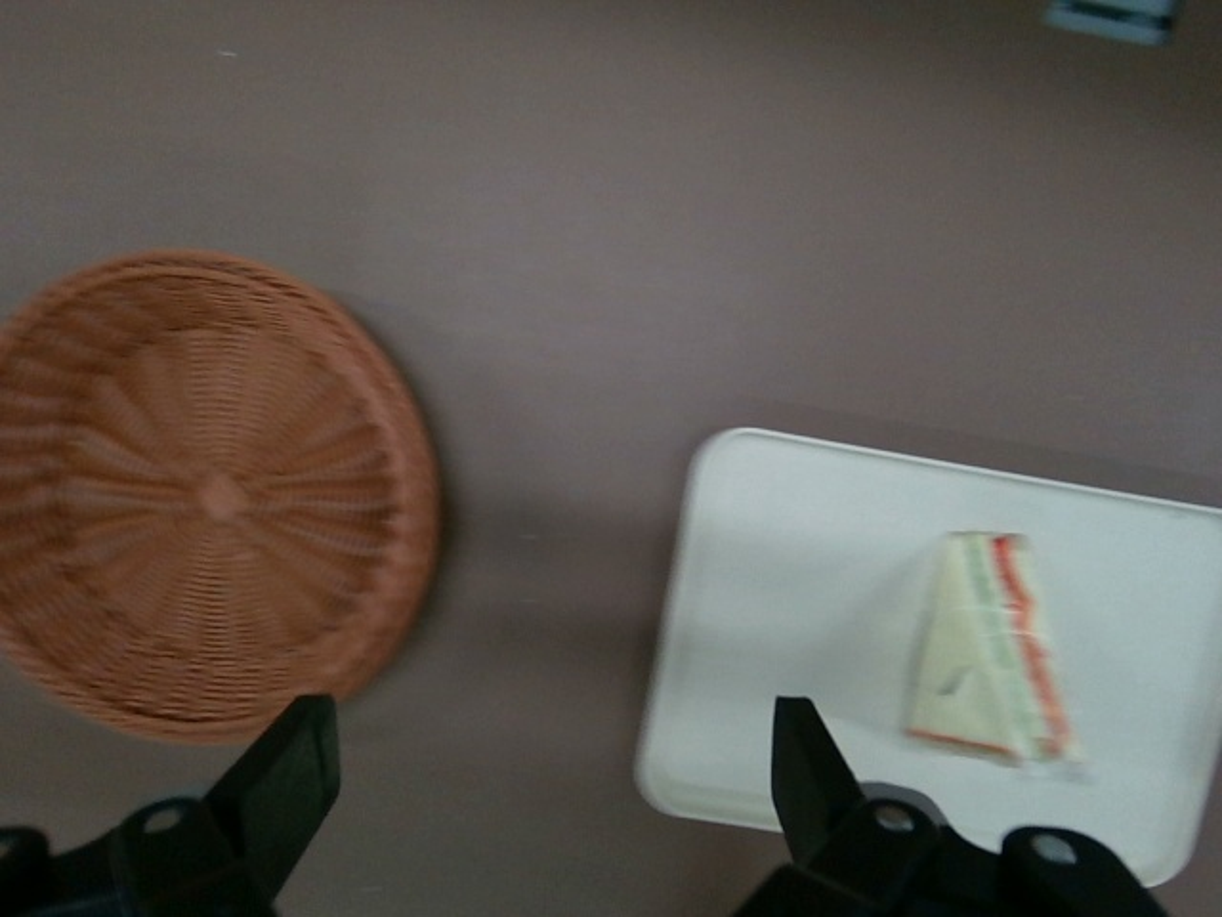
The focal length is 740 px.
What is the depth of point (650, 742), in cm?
49.6
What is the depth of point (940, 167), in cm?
46.1
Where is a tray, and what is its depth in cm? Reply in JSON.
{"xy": [762, 631], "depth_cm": 49.0}
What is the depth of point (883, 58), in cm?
45.5
